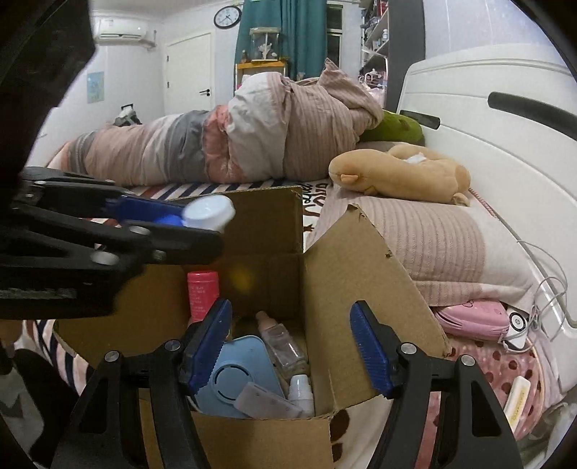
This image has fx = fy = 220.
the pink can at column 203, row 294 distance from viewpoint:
8.0 inches
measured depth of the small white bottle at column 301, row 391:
7.0 inches
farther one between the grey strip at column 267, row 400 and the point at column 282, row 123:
the point at column 282, row 123
